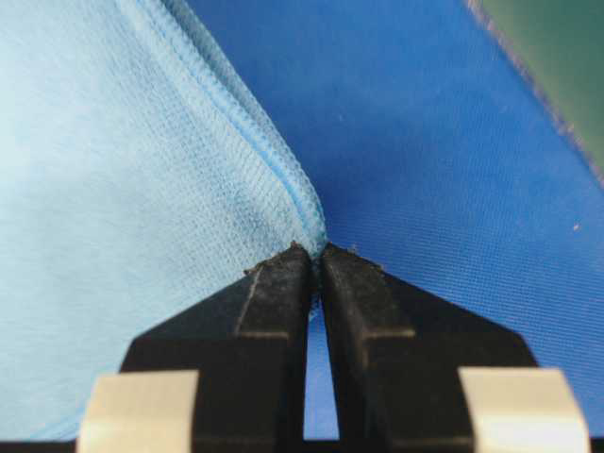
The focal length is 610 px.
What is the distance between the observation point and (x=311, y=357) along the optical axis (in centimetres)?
17.9

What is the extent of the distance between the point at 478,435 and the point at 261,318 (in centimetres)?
3.7

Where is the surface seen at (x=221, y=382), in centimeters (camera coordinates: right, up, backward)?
(-1.0, -1.9, -7.8)

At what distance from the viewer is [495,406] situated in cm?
7.6

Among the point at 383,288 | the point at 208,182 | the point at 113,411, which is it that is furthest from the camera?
the point at 208,182

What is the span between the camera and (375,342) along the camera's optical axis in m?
0.087

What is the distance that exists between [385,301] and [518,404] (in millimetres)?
33

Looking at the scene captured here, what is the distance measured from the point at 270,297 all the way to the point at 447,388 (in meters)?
0.039

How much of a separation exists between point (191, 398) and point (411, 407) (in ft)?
0.090

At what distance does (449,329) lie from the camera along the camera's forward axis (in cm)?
9.0

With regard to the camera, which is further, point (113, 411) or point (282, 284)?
point (282, 284)

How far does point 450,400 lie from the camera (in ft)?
0.251

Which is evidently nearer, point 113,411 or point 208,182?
point 113,411

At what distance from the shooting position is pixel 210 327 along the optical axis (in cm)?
9.2

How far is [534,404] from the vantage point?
7.4cm

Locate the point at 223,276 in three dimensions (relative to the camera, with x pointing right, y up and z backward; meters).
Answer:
(-0.022, -0.012, -0.177)

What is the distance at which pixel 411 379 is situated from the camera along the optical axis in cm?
7.8

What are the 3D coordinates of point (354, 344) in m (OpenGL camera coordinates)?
(0.009, -0.018, -0.101)

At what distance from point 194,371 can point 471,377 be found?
0.035 m

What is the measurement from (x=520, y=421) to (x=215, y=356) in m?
0.040

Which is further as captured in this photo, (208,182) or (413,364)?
(208,182)

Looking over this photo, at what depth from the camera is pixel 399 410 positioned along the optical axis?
0.076 metres

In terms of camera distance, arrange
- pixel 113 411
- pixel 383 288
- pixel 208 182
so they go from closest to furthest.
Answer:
1. pixel 113 411
2. pixel 383 288
3. pixel 208 182
